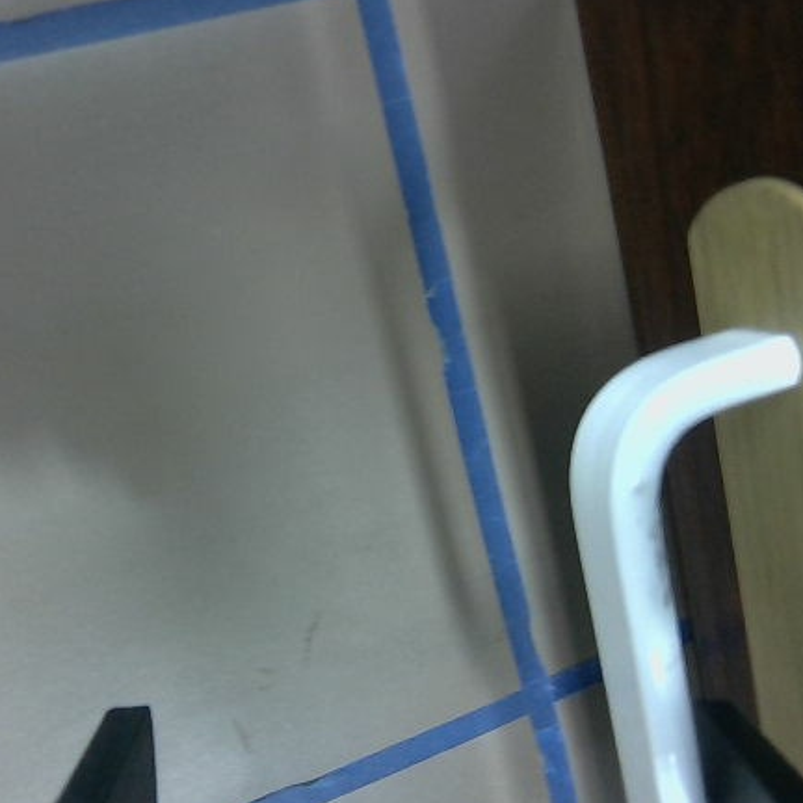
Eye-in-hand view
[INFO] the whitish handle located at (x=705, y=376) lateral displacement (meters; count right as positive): 0.07
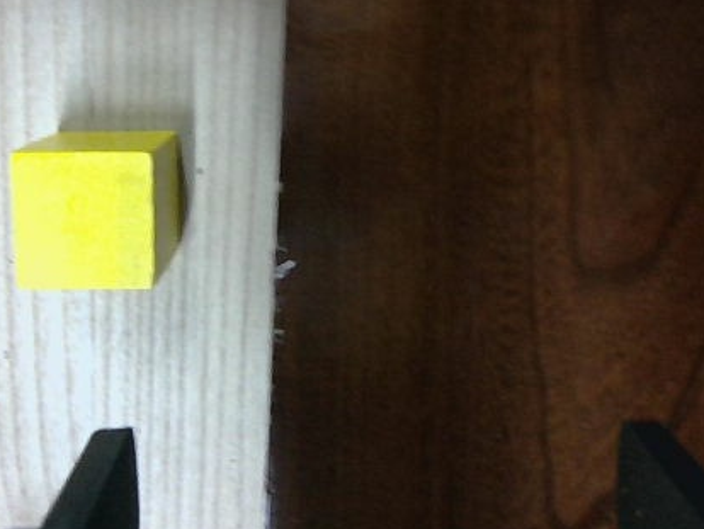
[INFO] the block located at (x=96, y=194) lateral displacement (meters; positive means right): -0.09
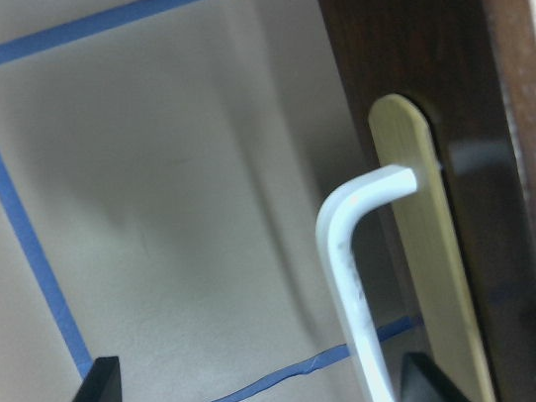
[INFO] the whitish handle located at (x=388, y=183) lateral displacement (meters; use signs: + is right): 0.04
